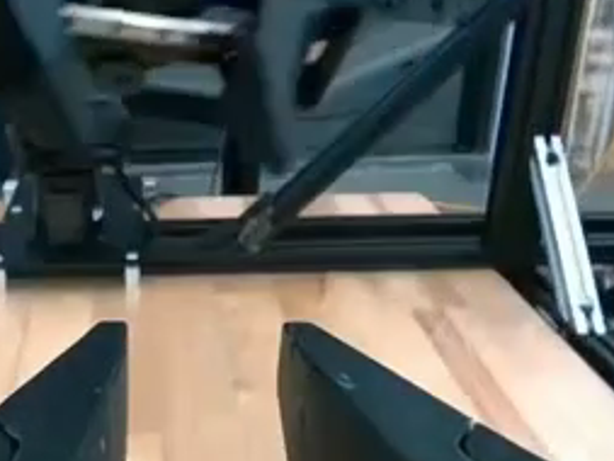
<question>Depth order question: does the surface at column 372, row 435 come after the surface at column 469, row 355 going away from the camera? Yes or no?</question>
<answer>No</answer>
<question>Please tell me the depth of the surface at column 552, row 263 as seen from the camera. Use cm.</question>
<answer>63.3 cm from the camera.</answer>
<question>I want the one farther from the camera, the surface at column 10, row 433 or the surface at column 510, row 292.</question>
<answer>The surface at column 510, row 292, it's more distant.</answer>
